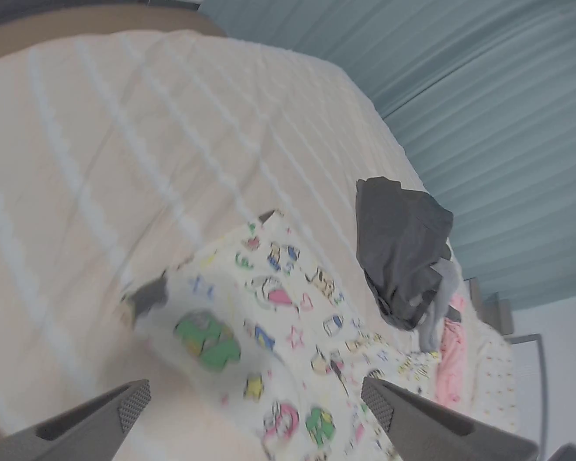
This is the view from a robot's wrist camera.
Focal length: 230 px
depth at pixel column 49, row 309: 0.11 m
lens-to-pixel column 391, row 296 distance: 0.38 m
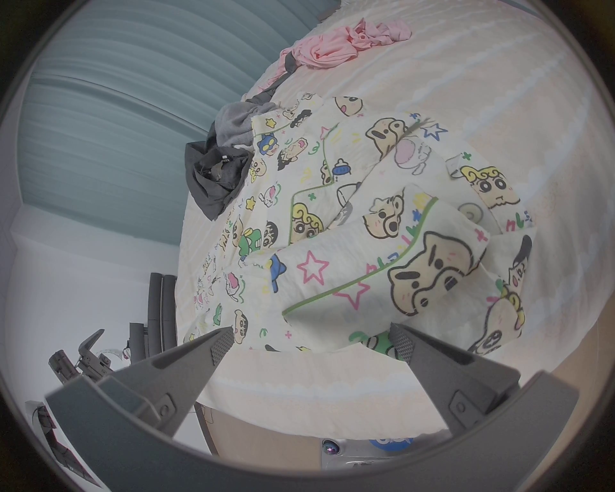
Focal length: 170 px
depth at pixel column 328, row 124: 0.18 m
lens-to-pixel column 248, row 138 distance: 0.31 m
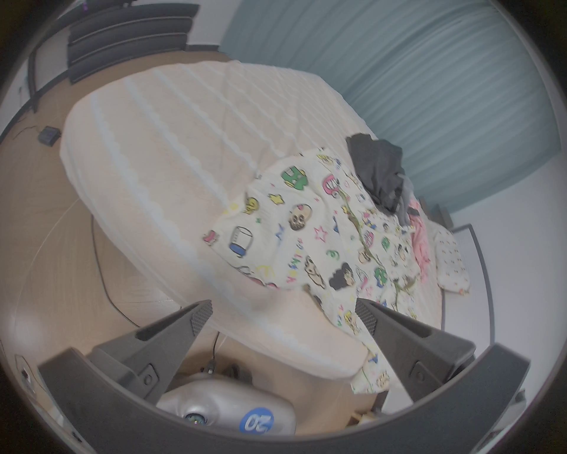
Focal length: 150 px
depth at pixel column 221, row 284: 0.16 m
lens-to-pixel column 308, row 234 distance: 0.24 m
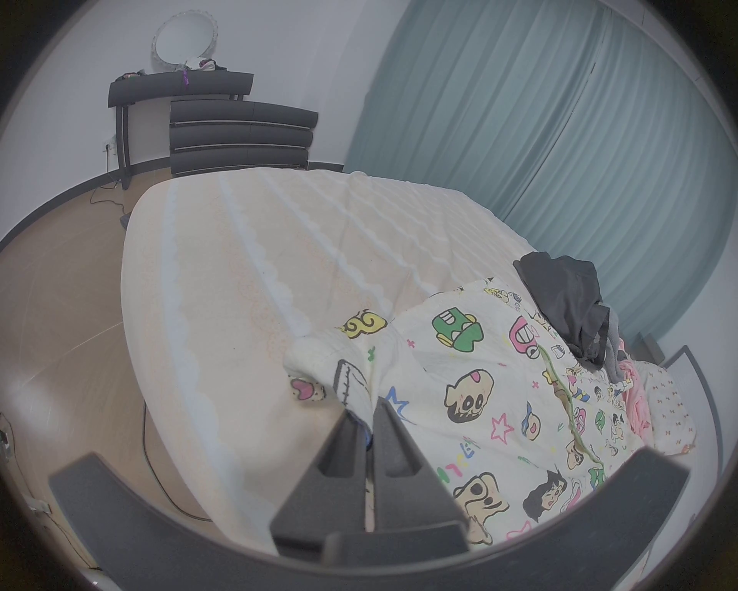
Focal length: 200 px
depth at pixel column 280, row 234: 0.20 m
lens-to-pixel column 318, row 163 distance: 1.79 m
